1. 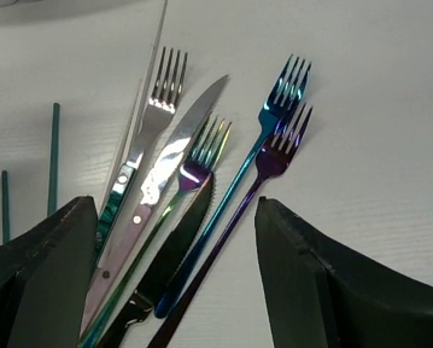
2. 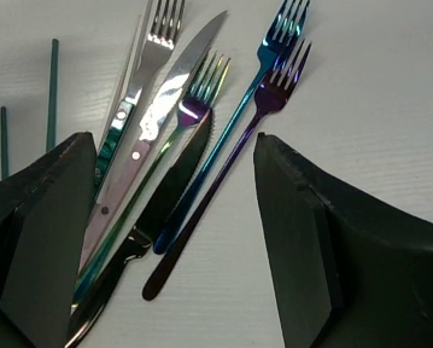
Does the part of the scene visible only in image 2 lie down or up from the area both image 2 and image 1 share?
Down

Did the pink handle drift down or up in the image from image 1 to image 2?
Up

